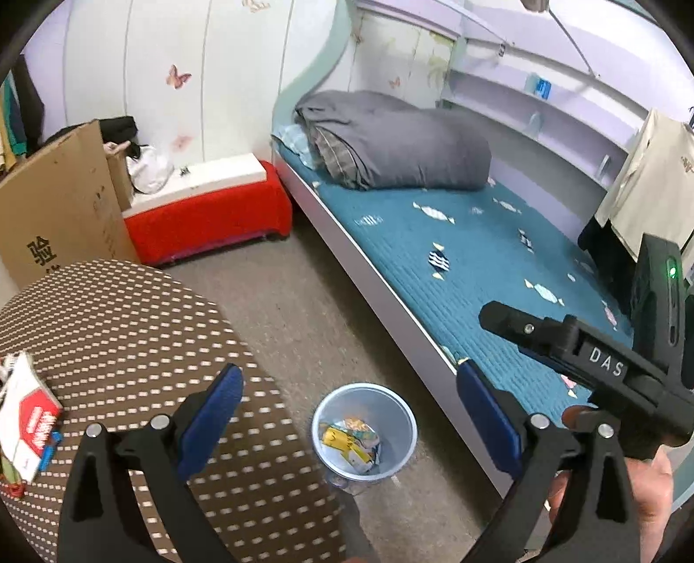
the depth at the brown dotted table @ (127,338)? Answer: Roughly 175 mm.
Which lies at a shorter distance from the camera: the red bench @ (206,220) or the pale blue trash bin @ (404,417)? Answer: The pale blue trash bin.
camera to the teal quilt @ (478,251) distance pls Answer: Roughly 841 mm.
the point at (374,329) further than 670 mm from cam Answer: Yes.
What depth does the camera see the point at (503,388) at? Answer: Roughly 484 mm.
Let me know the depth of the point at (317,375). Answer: Roughly 918 mm.
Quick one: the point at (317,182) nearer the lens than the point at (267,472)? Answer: No.
